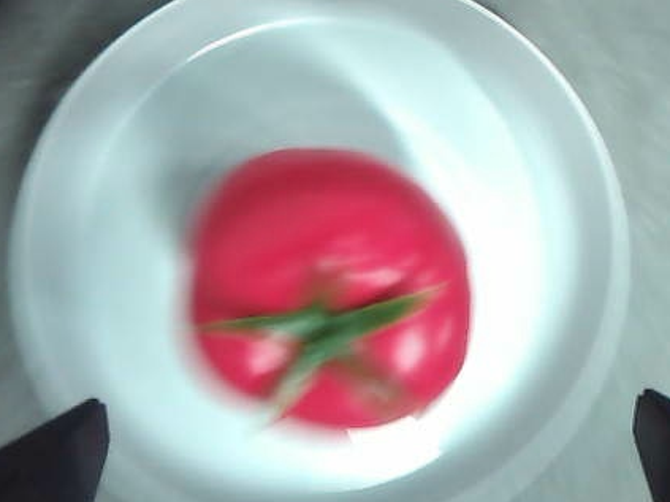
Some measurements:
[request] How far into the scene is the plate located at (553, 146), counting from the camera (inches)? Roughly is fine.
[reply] 9 in
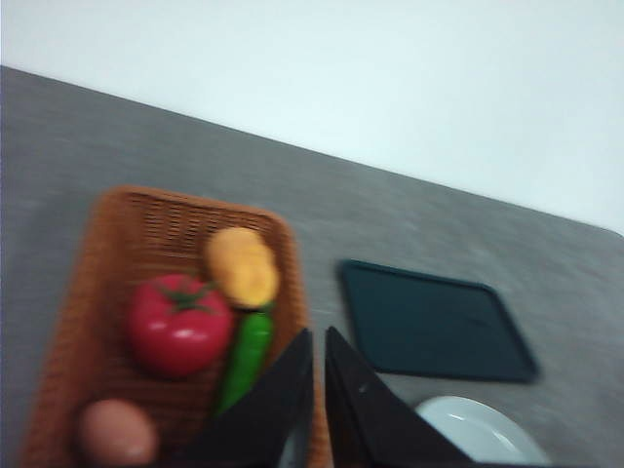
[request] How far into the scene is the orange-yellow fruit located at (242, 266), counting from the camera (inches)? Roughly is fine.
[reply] 17 in
